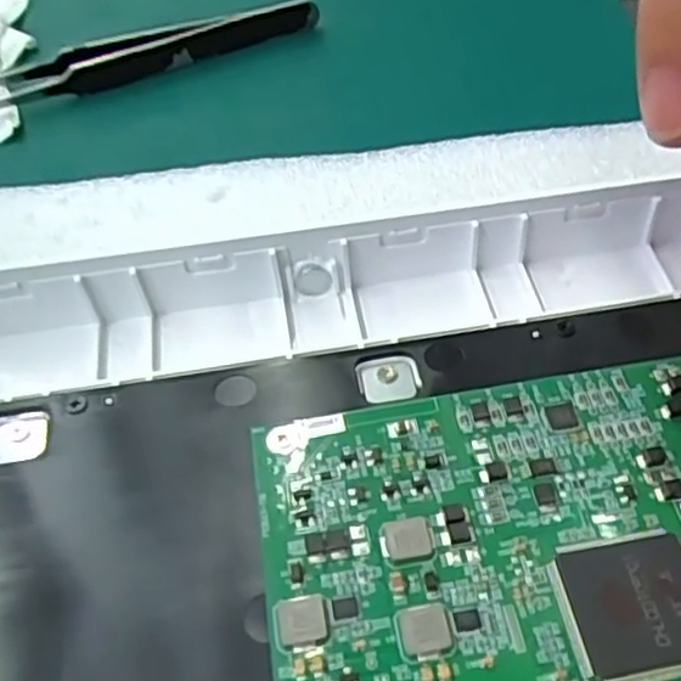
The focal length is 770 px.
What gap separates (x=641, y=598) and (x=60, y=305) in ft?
0.41

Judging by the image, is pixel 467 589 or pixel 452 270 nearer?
pixel 467 589

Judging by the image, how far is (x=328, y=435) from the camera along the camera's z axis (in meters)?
0.13

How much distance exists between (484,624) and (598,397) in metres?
0.05

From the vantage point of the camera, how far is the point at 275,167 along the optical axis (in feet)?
0.68

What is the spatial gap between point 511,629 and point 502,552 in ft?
0.04

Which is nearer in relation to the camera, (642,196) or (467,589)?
(467,589)

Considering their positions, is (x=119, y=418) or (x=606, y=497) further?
(x=119, y=418)

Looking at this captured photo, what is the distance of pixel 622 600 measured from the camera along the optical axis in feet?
0.35

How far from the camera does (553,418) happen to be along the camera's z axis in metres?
0.13

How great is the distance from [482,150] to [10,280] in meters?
0.12

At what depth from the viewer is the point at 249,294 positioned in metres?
0.17

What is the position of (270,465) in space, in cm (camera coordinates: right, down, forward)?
(-1.2, 2.1, 13.1)

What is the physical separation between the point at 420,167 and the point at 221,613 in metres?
0.13

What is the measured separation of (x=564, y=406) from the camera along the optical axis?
13.4 cm

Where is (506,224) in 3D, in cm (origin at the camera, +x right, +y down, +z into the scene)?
(3.6, -2.5, 16.6)

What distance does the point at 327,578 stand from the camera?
0.12 meters

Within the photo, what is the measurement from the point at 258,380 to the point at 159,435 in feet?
0.07

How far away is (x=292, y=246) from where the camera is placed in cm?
16.3

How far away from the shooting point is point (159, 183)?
0.679 ft

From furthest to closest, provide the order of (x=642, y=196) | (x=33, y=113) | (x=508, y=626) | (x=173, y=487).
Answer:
1. (x=33, y=113)
2. (x=642, y=196)
3. (x=173, y=487)
4. (x=508, y=626)

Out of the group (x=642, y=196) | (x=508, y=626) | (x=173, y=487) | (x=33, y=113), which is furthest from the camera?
(x=33, y=113)

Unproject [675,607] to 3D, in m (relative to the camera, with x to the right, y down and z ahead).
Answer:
(0.049, 0.039, 0.107)
